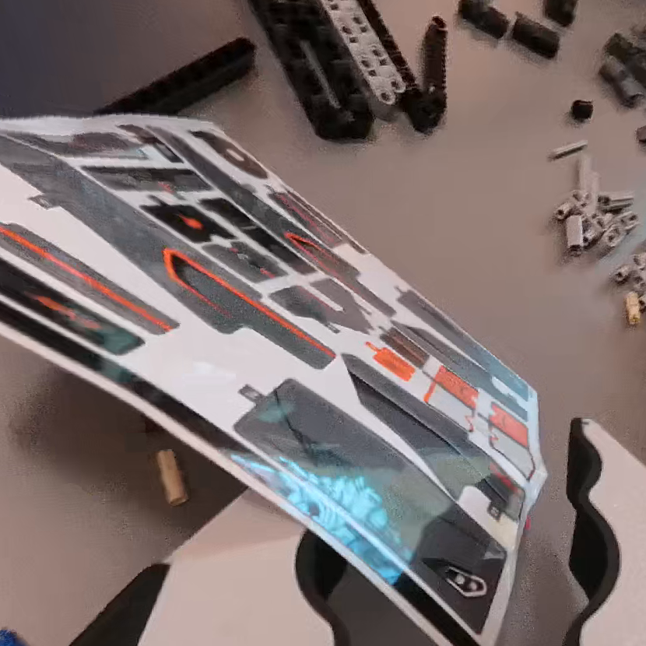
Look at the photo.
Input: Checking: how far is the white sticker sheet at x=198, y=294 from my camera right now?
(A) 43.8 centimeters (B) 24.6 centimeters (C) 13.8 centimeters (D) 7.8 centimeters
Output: C
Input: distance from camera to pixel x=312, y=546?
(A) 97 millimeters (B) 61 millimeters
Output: A
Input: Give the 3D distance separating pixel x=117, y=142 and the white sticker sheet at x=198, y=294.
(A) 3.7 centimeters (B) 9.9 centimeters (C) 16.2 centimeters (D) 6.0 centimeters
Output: D
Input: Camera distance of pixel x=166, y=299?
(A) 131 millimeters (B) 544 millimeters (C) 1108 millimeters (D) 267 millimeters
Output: A
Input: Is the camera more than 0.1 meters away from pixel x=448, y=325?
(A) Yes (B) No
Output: A
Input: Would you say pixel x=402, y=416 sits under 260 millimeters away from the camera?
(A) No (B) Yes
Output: B
